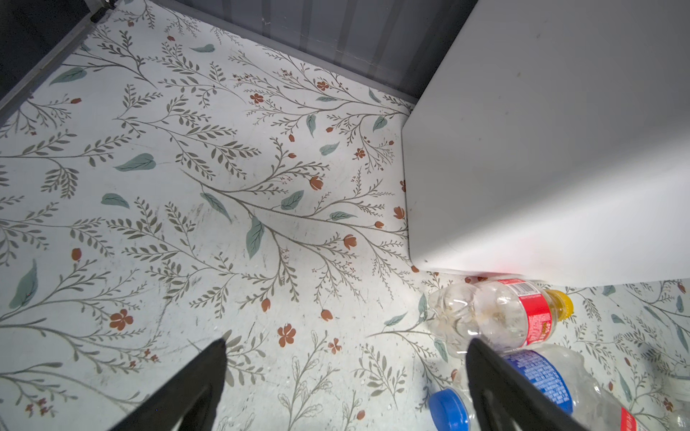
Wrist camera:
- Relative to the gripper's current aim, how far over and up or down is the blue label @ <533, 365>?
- right 171 millimetres and down 123 millimetres
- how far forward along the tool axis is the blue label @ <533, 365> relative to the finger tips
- 75 millimetres
